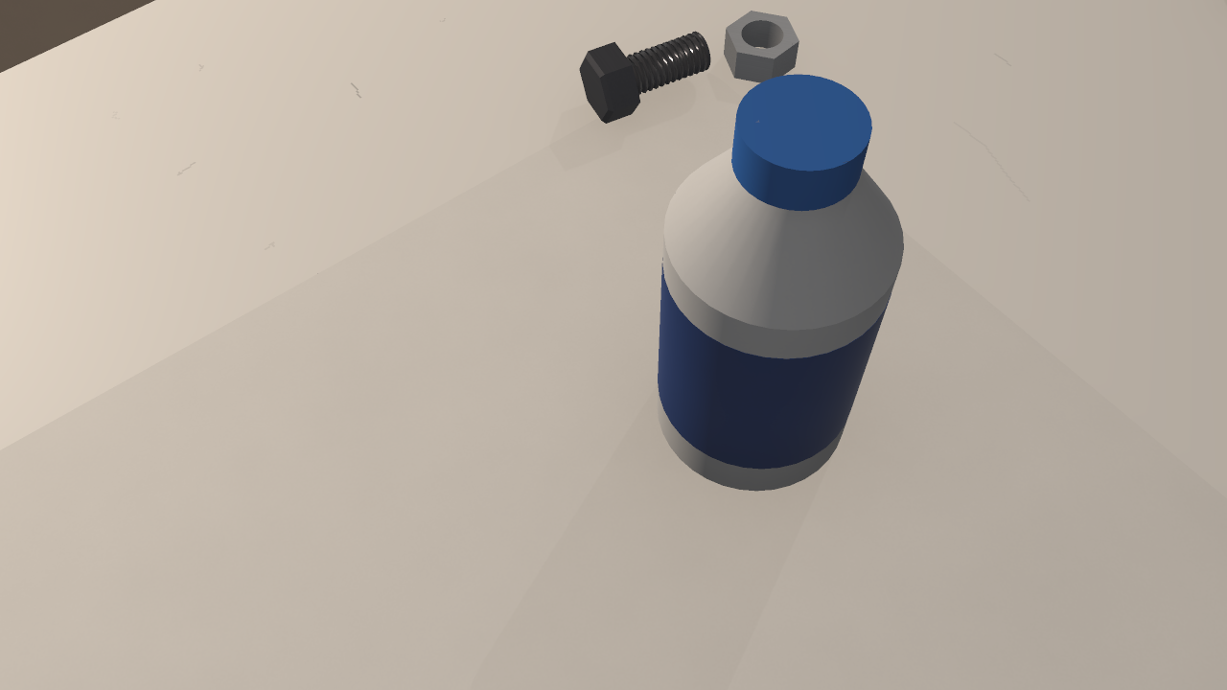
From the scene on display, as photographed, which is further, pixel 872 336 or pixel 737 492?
pixel 737 492

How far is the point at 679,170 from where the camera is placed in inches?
15.51

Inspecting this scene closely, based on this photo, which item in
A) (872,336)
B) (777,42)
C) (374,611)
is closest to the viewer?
(872,336)

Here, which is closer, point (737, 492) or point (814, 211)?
point (814, 211)

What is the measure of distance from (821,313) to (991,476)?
0.111 m

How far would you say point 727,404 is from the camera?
28.2cm

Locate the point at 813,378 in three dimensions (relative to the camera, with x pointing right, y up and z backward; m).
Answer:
(0.051, -0.008, -0.268)

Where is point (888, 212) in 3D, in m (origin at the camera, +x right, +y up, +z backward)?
(0.067, 0.033, -0.257)

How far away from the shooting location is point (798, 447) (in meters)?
0.299

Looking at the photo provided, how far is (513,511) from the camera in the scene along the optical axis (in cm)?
31.8

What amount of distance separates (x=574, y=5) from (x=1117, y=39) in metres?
0.225

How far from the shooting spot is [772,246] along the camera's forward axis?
0.241 meters

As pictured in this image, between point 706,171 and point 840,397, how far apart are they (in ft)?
0.242

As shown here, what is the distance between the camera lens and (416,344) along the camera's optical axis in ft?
1.155

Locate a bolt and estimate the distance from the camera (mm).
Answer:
(638, 73), 400 mm

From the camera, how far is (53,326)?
0.359 meters

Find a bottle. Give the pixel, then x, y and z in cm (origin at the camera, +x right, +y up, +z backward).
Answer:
[774,287], at (3.7, 1.3, -24.4)

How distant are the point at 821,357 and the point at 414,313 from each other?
0.512 ft

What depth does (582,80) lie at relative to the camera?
1.341ft
